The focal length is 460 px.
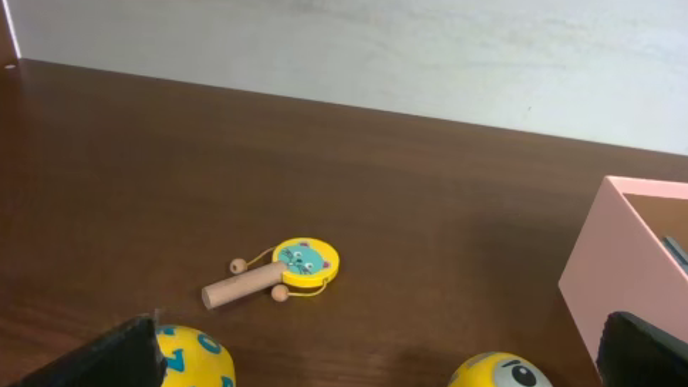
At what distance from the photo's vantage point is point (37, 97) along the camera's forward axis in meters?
0.572

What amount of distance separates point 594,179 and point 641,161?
11.0 centimetres

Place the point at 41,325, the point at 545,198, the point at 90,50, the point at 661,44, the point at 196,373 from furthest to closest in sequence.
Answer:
1. the point at 90,50
2. the point at 661,44
3. the point at 545,198
4. the point at 41,325
5. the point at 196,373

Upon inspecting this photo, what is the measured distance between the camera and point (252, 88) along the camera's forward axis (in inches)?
24.99

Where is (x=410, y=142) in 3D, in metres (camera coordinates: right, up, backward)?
(0.080, 0.061, -0.548)

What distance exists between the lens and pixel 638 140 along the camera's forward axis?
1.900 feet

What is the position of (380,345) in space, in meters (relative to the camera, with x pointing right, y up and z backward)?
(0.024, -0.098, -0.302)

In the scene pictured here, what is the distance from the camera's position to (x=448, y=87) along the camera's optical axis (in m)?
0.588

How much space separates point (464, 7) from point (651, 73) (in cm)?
24.9

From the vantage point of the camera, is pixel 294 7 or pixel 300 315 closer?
pixel 300 315

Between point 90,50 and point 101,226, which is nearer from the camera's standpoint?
point 101,226

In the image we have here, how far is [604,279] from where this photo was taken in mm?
301

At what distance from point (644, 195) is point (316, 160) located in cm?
30.9

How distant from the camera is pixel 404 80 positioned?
0.592 meters

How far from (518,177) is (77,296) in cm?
41.8

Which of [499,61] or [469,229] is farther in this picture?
[499,61]

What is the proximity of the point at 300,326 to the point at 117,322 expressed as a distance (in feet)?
0.376

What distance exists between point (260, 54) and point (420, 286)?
397 millimetres

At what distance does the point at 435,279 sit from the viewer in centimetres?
35.6

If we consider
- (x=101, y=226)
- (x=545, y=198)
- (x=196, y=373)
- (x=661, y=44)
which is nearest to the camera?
(x=196, y=373)

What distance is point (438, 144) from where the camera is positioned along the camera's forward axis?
0.550m

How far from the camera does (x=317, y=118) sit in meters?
0.581

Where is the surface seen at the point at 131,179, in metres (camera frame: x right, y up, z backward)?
(-0.193, 0.013, -0.440)
